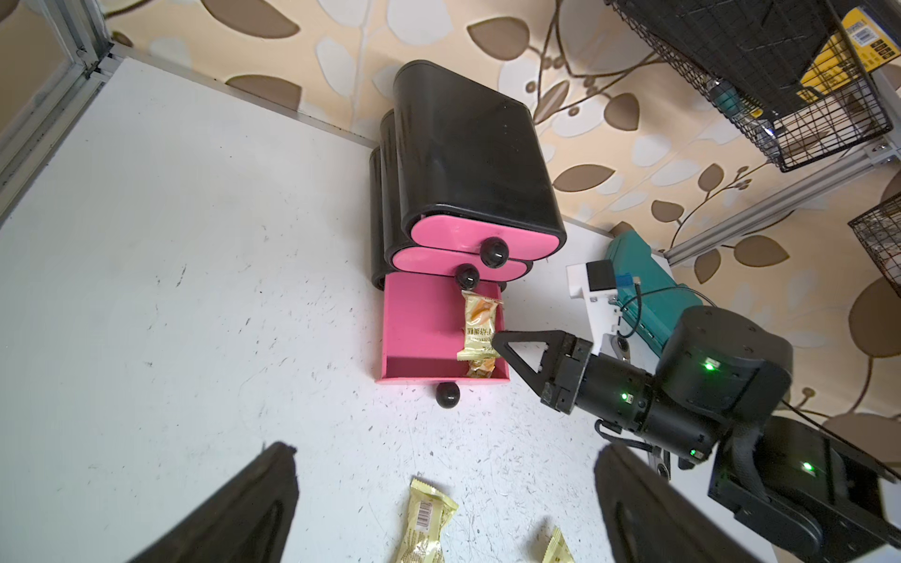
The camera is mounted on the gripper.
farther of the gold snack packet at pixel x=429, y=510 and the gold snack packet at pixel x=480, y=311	the gold snack packet at pixel x=480, y=311
